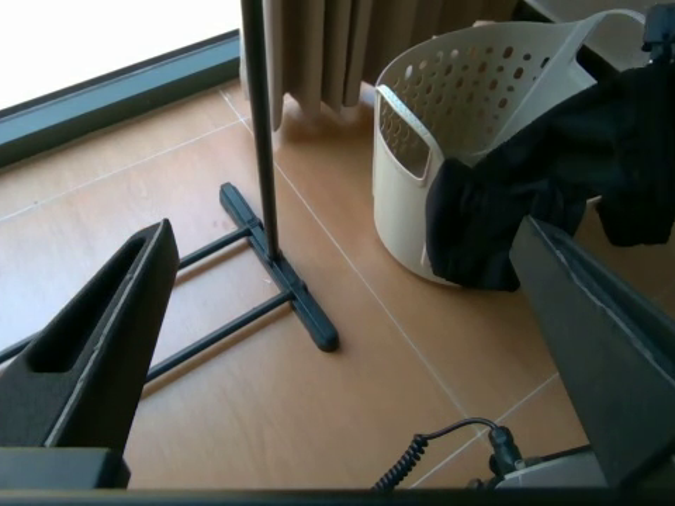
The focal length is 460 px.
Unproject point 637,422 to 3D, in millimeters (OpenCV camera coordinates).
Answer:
(90, 51, 142)

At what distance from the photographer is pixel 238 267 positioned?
3.060 ft

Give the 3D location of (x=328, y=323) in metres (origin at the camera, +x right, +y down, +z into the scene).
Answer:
(-0.019, 0.131, 0.848)

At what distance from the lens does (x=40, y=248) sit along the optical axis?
0.938 meters

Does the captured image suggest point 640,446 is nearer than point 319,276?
Yes

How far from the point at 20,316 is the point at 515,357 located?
944mm

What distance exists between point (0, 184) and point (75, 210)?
210mm

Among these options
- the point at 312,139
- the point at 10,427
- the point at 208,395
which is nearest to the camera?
the point at 10,427

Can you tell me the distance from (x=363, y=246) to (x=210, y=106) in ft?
1.828

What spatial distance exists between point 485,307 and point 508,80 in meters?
0.435

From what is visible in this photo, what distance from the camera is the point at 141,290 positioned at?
176mm

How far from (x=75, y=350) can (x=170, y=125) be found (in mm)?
1089

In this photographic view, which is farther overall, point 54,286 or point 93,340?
point 54,286

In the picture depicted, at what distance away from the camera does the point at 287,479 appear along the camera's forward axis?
737mm

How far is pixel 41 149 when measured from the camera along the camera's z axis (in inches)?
41.79

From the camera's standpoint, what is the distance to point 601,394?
0.159 m

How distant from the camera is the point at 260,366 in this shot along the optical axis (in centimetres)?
83.9

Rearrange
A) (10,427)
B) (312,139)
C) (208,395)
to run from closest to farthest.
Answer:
(10,427), (208,395), (312,139)

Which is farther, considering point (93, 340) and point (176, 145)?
point (176, 145)

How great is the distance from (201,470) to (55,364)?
69.7 centimetres

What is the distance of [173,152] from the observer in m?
1.090

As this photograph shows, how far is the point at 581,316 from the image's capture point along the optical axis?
17.1 centimetres

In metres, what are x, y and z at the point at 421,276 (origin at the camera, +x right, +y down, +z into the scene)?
(0.164, 0.046, 0.929)
